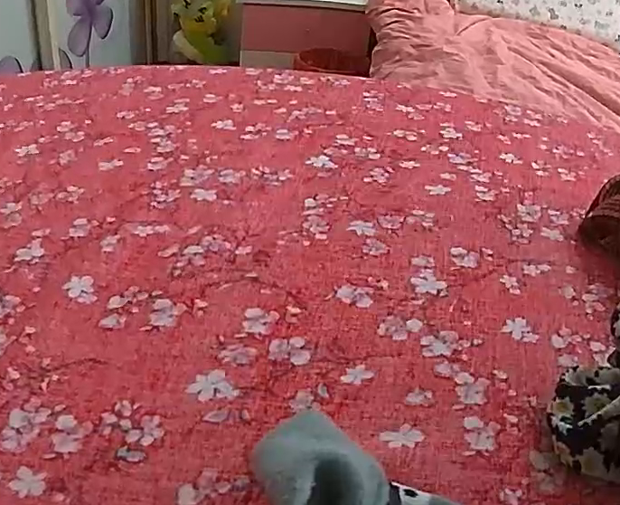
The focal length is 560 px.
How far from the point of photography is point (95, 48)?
5.268ft

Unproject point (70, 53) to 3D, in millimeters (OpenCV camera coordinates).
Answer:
(-680, -602, 1435)

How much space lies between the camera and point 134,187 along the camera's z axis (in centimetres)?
22.6

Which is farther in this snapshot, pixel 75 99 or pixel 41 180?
pixel 75 99

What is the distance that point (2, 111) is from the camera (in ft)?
0.966

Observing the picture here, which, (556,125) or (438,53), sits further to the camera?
(438,53)

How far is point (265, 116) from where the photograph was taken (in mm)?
284

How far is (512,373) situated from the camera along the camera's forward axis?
161mm

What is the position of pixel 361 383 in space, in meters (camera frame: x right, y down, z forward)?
(0.014, 0.037, 0.154)

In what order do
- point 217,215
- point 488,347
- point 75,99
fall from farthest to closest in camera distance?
point 75,99, point 217,215, point 488,347

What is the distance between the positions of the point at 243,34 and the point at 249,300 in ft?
5.789

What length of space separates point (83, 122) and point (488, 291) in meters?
0.219

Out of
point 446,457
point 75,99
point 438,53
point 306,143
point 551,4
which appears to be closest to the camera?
point 446,457

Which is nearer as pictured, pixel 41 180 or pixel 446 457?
pixel 446 457

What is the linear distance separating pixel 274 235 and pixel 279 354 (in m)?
0.057

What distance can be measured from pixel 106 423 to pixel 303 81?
0.813 ft

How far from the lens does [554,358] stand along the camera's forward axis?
0.168 meters

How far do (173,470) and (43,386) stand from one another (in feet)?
0.161

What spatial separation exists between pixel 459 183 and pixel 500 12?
5.503 ft

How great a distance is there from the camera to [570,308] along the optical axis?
18.9cm

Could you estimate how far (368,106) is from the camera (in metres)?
0.308

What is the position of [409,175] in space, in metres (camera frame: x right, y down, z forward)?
(0.044, -0.036, 0.248)

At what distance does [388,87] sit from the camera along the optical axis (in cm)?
33.5
